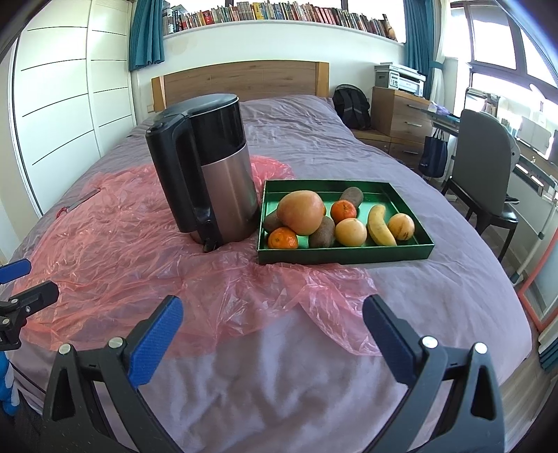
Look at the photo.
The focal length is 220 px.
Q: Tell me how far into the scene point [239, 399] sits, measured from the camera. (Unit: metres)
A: 0.169 m.
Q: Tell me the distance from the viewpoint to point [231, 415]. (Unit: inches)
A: 6.1 in.
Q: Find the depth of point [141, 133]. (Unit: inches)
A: 45.9 in.
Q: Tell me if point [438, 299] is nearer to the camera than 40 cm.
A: Yep.
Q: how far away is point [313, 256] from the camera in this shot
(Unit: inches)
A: 11.9 in.
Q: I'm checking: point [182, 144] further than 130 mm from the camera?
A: Yep.
